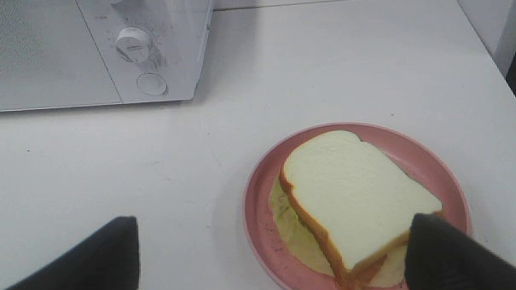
> How far must the fingertips go to be at the thick white-bread sandwich seen at (x=358, y=194) (cm)? Leave out the unit.
27.5
> side-to-side offset of the round pink plate seen at (x=426, y=165) from fingertips
Answer in cm.
right 16.3
> How far in front of the end effector tip, along its axis, is the round pink plate seen at (x=426, y=165) (cm)? Leave out the unit.
29.2
